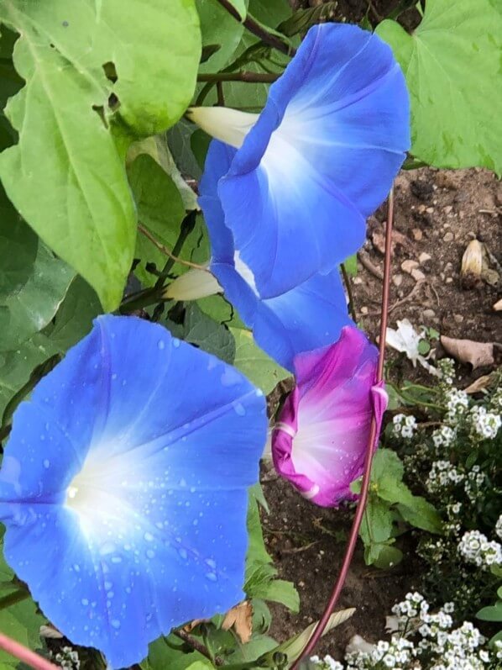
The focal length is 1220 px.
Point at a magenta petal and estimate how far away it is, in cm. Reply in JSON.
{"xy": [329, 419], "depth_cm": 40.9}
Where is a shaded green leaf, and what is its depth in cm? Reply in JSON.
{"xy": [154, 213], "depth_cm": 44.0}
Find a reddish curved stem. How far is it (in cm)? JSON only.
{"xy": [368, 453], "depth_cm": 40.4}
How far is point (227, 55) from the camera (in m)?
0.423
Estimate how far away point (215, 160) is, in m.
0.374
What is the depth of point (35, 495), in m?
0.322
